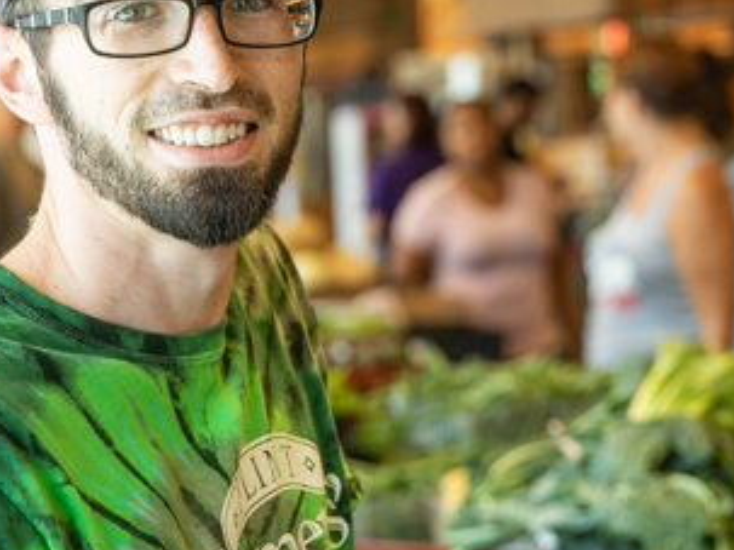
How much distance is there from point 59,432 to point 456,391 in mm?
3701

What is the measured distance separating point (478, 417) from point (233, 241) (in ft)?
10.6

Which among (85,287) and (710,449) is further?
(710,449)

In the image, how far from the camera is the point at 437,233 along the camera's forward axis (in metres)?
7.51

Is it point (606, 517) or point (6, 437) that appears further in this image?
point (606, 517)

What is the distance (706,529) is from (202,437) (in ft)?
6.54

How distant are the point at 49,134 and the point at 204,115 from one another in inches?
6.2

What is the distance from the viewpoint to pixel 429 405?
498 centimetres

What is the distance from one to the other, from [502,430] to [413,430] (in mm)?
340

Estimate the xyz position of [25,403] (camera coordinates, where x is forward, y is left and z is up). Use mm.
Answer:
(1464, 258, -97)

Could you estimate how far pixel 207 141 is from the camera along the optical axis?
5.03ft

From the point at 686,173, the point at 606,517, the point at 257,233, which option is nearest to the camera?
the point at 257,233

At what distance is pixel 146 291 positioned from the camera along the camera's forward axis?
1596mm

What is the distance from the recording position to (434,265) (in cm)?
766

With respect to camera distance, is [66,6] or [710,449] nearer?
[66,6]

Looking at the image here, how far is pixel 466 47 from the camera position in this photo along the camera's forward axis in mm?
21506

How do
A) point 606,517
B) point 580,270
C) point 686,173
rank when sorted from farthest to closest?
point 580,270 → point 686,173 → point 606,517

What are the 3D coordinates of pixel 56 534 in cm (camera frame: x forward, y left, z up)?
(143, 23, -19)

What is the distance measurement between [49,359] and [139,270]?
121mm

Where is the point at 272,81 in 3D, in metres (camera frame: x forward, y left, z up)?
(1.58, 0.08, 0.16)

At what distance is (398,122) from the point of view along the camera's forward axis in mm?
12129

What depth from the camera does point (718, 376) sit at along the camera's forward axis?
12.9 ft

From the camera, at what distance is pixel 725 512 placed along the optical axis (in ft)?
11.4
